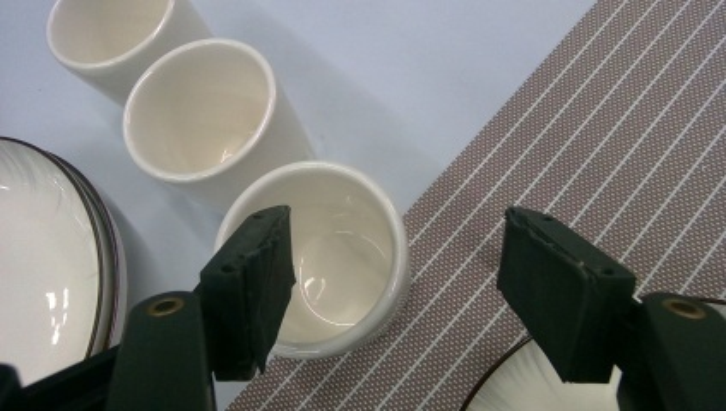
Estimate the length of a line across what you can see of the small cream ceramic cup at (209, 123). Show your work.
Actual size ≈ 5.9 cm
Edges: (140, 167), (275, 82)
Size in the image = sqrt((275 - 140)^2 + (167 - 82)^2) = 160 px
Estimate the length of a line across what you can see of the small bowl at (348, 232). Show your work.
Actual size ≈ 6.3 cm
Edges: (274, 171), (367, 341)
Size in the image = sqrt((367 - 274)^2 + (341 - 171)^2) = 194 px
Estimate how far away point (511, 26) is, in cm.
21.5
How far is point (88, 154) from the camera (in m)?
0.227
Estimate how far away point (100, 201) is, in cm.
17.6
